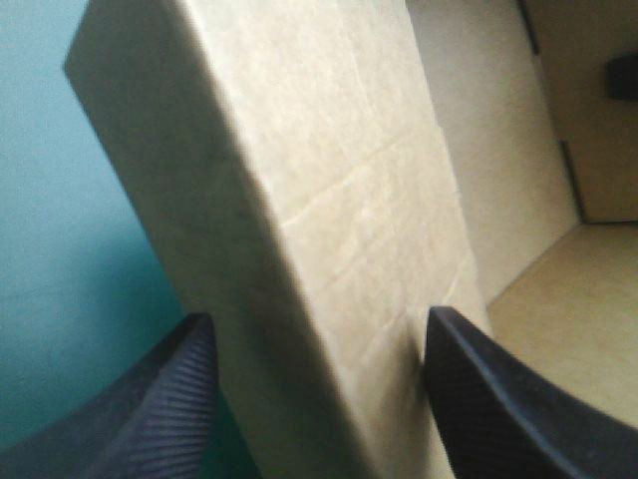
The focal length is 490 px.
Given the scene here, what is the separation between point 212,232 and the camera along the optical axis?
0.105 m

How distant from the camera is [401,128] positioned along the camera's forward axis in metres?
0.143

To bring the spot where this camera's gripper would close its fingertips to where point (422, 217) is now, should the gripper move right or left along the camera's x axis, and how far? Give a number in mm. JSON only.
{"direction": "right", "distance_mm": 30}

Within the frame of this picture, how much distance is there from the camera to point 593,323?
223mm

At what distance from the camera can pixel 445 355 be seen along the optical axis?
4.03 inches

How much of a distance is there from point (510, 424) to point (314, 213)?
49mm

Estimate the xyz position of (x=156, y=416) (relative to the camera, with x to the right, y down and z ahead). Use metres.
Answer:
(-0.026, 0.033, 0.080)

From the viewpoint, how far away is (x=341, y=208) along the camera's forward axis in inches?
4.22

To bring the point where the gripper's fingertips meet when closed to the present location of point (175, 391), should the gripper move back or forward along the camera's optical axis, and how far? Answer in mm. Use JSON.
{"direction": "back", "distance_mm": 30}

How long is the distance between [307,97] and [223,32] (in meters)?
0.024

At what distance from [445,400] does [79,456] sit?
0.070m

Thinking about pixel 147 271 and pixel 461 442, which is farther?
pixel 147 271

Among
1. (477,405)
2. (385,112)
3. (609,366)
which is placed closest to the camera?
(477,405)

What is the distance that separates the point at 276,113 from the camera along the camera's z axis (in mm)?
94

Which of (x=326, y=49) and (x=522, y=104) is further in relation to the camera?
(x=522, y=104)

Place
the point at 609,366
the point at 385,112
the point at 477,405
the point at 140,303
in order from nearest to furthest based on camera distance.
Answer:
the point at 477,405 < the point at 385,112 < the point at 609,366 < the point at 140,303

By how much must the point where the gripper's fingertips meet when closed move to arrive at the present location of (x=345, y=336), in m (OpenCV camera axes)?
(0.005, -0.007, -0.021)

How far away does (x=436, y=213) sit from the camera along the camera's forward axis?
0.510 ft

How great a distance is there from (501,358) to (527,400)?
0.014 m

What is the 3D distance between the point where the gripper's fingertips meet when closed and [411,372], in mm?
23

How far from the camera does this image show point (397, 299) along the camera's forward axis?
0.398 ft

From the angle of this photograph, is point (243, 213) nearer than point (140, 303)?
Yes

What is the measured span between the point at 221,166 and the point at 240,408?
0.081 m

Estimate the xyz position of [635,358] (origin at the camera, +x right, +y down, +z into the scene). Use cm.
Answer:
(12.3, 5.5, 19.2)

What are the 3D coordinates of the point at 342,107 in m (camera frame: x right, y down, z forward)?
(0.006, -0.025, 0.116)

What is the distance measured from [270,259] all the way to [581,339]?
0.590 feet

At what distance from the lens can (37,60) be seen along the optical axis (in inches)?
12.43
